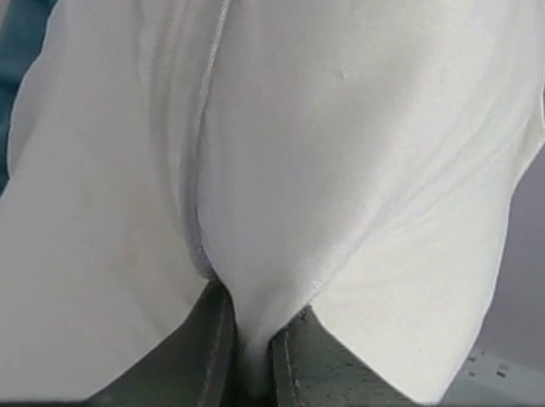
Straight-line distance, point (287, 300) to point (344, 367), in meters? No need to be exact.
0.03 meters
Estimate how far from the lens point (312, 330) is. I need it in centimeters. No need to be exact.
11 centimeters
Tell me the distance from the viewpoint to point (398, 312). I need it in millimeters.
178 millimeters
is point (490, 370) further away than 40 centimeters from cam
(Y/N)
Y
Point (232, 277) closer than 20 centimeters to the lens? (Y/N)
Y
